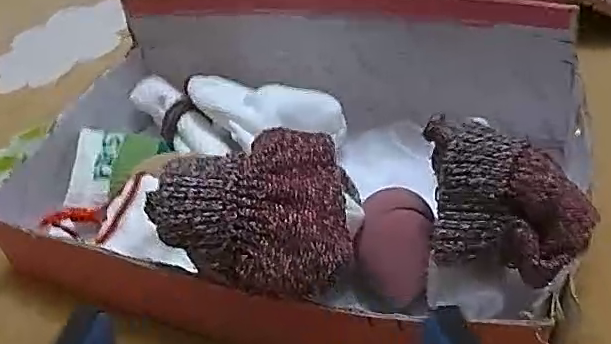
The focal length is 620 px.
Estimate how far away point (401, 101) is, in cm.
34.3
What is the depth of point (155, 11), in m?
0.37
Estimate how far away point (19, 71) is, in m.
0.56
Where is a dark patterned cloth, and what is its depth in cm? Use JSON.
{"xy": [506, 202], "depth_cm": 21.0}
